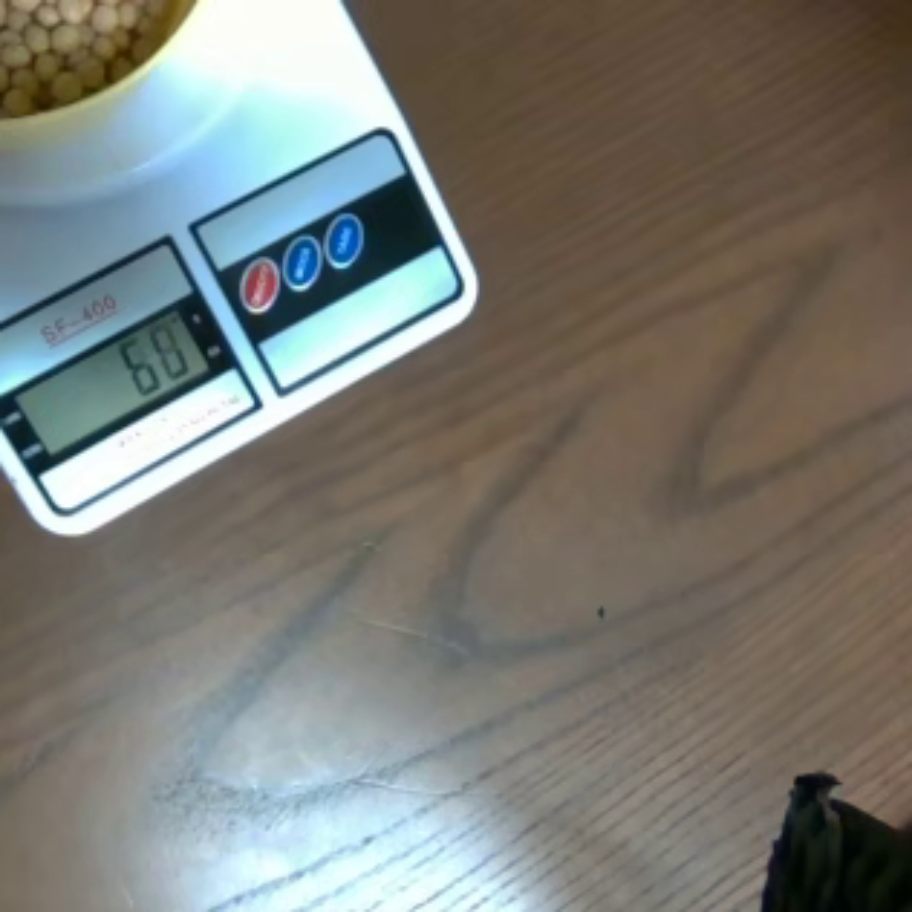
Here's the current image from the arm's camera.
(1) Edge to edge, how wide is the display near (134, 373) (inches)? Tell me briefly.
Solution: A gripper closing on the display near (134, 373) needs an opening of about 0.8 inches.
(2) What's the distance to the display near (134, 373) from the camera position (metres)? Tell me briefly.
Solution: The distance from the camera to the display near (134, 373) is 0.270 metres.
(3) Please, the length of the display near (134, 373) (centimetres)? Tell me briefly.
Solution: Physically, the display near (134, 373) is about 5.2 centimetres in length.
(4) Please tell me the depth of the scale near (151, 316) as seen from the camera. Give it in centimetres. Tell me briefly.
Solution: The camera sees the scale near (151, 316) at a depth of 26.8 centimetres.
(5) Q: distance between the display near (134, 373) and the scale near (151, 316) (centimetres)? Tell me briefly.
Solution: Measured point to point, the display near (134, 373) and the scale near (151, 316) are 1.7 centimetres apart.
